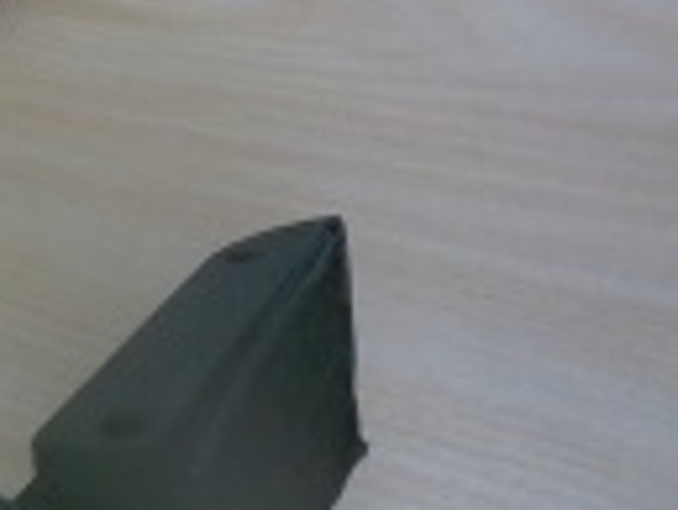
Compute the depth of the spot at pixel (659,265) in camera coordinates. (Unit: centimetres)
The depth is 18 cm.
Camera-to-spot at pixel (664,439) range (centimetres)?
It's roughly 16 cm from the lens.
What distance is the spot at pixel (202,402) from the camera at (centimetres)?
Roughly 8 cm.
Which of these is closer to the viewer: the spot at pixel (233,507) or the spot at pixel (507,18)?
Going with the spot at pixel (233,507).
